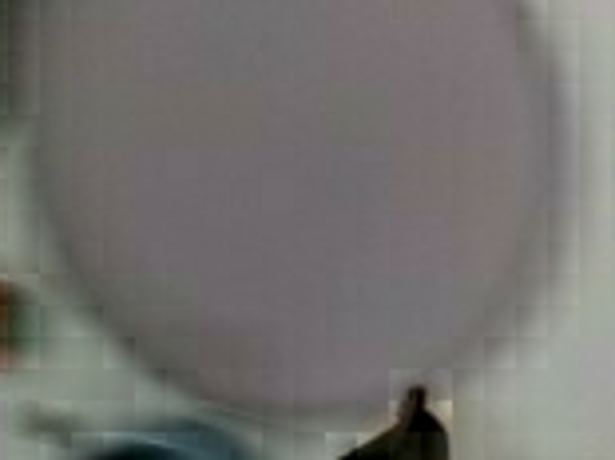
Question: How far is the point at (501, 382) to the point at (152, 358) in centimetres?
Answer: 13.7 centimeters

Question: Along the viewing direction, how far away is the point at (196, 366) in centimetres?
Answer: 48.9 centimeters

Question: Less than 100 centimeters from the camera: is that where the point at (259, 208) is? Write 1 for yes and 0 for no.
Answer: 1

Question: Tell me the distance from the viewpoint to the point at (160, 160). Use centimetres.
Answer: 48.0 centimeters

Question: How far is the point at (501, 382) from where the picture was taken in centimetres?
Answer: 48.4 centimeters

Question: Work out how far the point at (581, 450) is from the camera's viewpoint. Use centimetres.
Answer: 48.5 centimeters

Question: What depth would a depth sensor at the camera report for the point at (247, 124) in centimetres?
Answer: 47.5 centimeters

